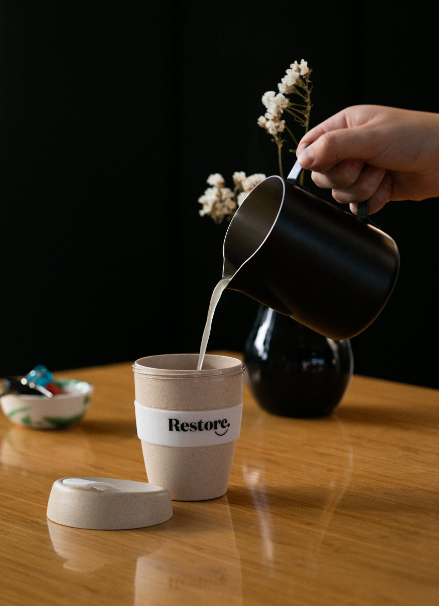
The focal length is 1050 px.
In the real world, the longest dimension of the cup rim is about 8.8 centimeters.
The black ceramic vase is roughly 10.9 centimeters across.
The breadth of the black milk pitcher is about 8.9 centimeters.
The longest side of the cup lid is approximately 8.8 centimeters.
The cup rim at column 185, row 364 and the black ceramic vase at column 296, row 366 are 18.9 centimeters apart.
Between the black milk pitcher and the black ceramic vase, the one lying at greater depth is the black ceramic vase.
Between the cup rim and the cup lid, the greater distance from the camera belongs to the cup rim.
